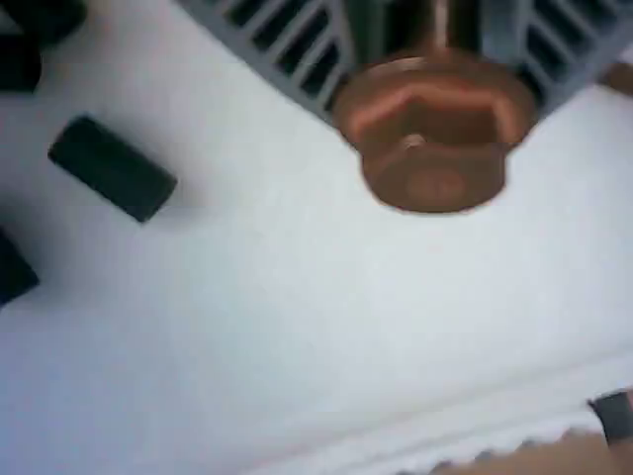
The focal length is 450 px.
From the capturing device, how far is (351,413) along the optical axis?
0.782ft

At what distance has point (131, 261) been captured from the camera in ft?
0.793

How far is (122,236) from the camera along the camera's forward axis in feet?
0.793

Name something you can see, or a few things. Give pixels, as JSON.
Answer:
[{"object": "copper bolt", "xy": [429, 140]}]
